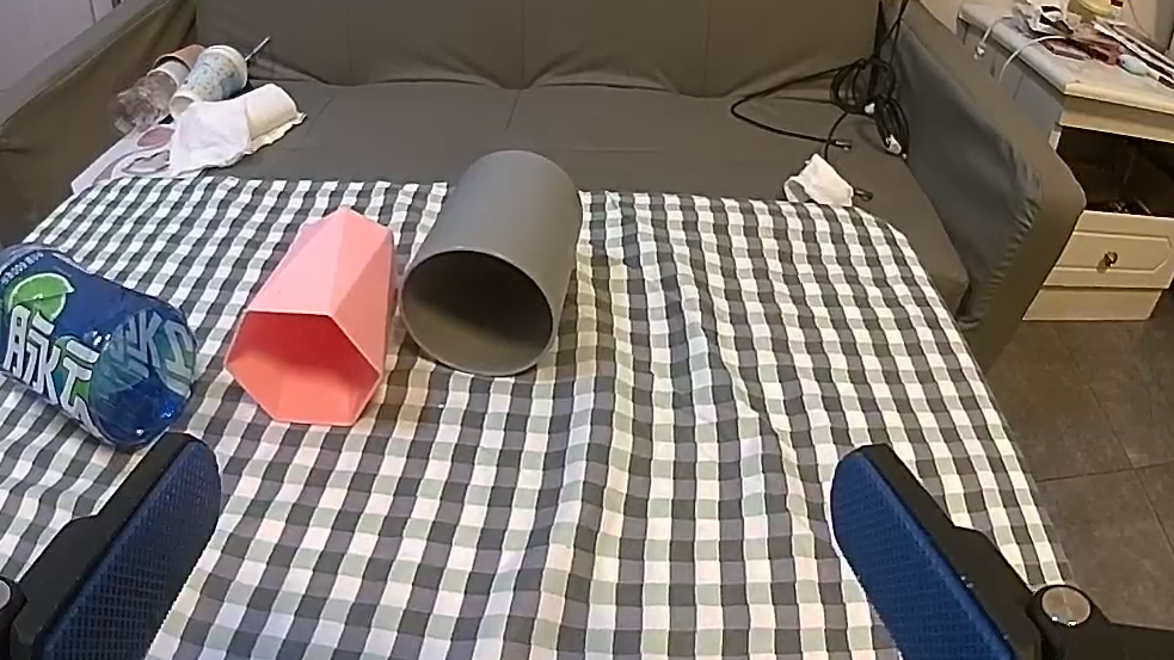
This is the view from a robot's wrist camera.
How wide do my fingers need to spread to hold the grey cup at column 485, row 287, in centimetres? 6
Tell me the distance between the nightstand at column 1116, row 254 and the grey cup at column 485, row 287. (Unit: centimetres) 123
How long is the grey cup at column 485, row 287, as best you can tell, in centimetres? 11
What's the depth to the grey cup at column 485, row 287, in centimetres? 38
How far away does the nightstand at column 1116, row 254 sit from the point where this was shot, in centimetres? 100
